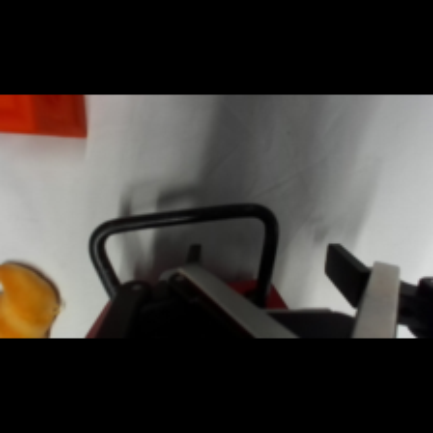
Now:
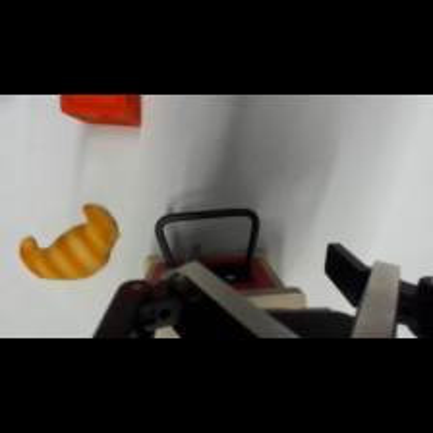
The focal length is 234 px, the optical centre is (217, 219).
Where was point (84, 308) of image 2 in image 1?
out of view
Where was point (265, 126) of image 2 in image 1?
[299, 137]
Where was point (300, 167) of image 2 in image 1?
[348, 202]
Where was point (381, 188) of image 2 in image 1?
out of view
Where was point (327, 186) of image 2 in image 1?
[385, 230]
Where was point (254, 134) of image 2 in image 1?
[279, 150]
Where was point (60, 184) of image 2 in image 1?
out of view
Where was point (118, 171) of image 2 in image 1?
[54, 209]
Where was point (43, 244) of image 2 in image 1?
out of view
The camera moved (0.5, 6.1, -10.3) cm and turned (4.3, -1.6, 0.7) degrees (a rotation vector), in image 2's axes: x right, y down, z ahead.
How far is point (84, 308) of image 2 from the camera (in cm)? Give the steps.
In image 1: out of view, so can't triangulate
Depth ≈ 29.2 cm
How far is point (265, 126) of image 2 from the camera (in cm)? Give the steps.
In image 1: (299, 137)
Lens distortion: small
Without the rotation = (299, 137) rotated by (-4.3, 1.6, -0.7) degrees = (304, 155)
Parallax in x = 304 - 265 = 39 px
Pixels from centre = 304 - 217 = 87 px
Depth = (focal length · move right - pixels from centre · move ahead) / parallax = (234 · 0.5 - 87 · (-10.3)) / 39 = (117 - (-896.1)) / 39 = 1013.1 / 39 = 26.0 cm
